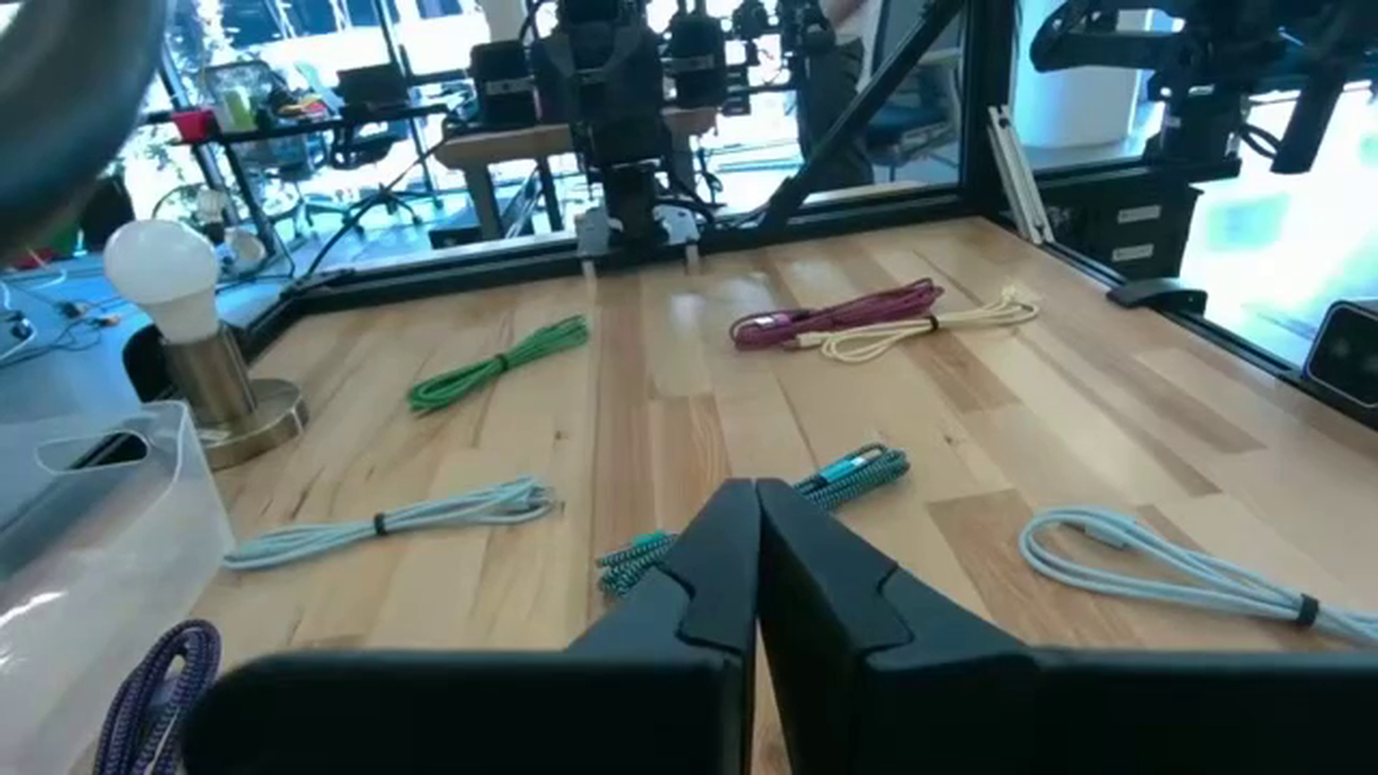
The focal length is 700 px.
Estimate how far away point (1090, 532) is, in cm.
30.7
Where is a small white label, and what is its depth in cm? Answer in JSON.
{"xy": [1127, 255], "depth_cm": 75.3}
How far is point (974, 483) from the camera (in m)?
0.35
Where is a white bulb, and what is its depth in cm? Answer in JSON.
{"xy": [160, 257], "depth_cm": 42.3}
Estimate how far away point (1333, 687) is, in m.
0.04
